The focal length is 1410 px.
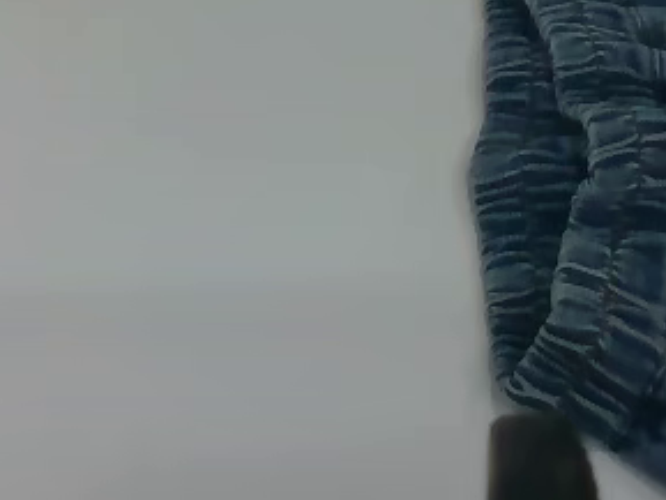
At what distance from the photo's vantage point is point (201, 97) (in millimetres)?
568

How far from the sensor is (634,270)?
0.493 m

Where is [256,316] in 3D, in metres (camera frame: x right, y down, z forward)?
(-0.027, 0.024, 0.511)

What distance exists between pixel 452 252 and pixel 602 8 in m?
0.130

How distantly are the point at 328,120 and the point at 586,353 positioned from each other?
0.155m

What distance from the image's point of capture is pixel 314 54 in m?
0.582

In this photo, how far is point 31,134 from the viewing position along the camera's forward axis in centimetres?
55.7

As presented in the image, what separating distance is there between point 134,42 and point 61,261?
4.37 inches

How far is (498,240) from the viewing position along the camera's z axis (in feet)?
1.696

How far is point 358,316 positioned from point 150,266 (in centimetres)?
7.9

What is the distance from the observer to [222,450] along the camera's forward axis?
48.0 cm

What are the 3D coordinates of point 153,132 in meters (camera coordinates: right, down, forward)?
(-0.071, -0.047, 0.557)

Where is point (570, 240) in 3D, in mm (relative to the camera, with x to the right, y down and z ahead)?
(84, -3, 497)

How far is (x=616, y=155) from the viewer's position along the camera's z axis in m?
0.507

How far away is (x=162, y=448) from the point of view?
0.480m

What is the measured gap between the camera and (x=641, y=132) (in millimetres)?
511

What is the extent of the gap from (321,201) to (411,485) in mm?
121

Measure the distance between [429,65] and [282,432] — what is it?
17.7 centimetres
